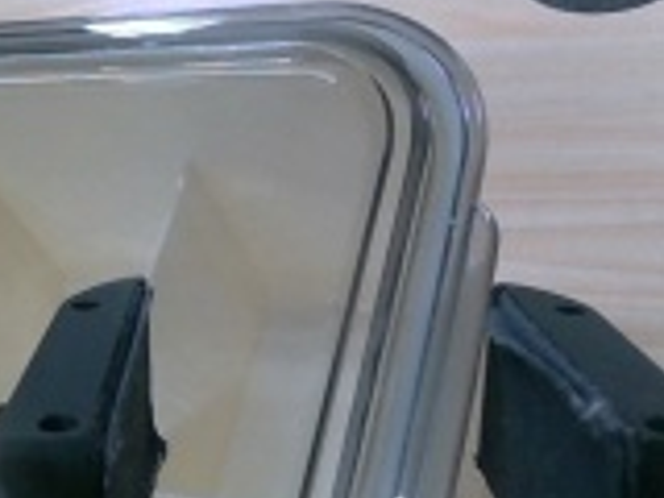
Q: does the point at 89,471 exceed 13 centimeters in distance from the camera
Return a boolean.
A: false
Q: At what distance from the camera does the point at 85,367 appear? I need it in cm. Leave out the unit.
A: 8.1
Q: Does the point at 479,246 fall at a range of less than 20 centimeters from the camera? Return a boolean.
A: true
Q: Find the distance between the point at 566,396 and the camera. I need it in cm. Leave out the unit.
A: 8.2
